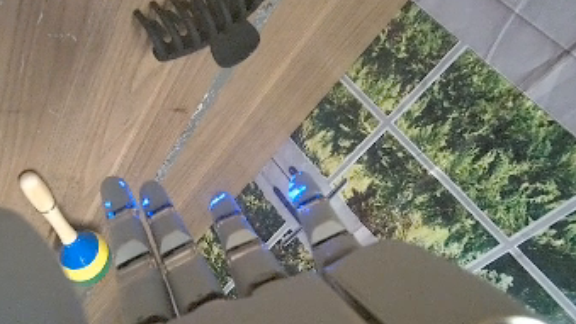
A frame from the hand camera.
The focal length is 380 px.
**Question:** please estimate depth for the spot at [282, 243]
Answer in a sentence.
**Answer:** It's about 67.1 centimeters away.

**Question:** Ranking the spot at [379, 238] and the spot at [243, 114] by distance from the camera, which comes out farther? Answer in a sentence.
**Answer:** The farther one is the spot at [379, 238].

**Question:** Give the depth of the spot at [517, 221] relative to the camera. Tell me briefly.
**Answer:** Somewhere near 51.6 centimeters.

